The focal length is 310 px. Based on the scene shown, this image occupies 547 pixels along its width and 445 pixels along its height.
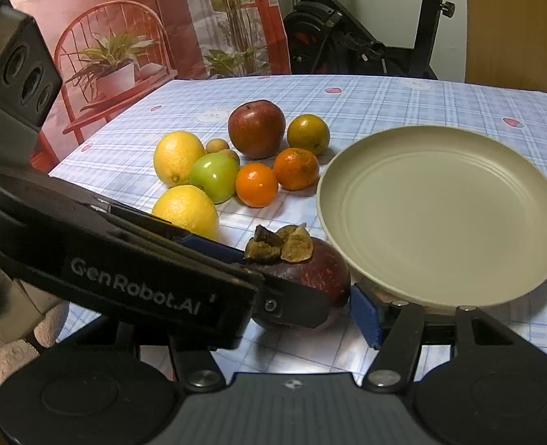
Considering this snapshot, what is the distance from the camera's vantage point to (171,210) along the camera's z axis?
0.203 m

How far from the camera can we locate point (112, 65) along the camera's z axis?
2.721 ft

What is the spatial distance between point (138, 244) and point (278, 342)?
126 mm

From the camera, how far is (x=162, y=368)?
170 mm

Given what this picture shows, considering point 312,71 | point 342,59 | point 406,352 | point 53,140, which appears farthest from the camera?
point 312,71

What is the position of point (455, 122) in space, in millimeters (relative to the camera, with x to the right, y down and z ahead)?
(213, -118, 307)

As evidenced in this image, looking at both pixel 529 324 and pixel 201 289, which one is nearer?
pixel 201 289

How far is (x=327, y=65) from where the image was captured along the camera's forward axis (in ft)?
3.916

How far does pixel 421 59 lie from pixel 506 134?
2.507 feet

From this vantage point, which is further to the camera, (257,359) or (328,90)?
(328,90)

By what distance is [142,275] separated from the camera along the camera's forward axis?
7.2cm

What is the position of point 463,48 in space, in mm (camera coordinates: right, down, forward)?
(720, -672, 887)

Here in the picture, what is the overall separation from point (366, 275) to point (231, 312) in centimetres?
10.8

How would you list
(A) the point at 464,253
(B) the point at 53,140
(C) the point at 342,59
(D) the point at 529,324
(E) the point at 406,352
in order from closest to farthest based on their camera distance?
(E) the point at 406,352
(D) the point at 529,324
(A) the point at 464,253
(B) the point at 53,140
(C) the point at 342,59

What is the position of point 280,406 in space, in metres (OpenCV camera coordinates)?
(0.001, 0.034, 0.050)

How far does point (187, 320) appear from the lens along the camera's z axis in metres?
0.079

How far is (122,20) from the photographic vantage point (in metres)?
0.763

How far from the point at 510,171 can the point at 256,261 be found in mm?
232

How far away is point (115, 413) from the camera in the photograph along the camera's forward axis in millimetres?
43

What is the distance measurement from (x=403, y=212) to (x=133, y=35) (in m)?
1.029

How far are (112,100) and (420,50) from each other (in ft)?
3.442

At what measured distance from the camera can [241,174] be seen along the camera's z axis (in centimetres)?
25.2

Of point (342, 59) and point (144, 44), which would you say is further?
point (342, 59)
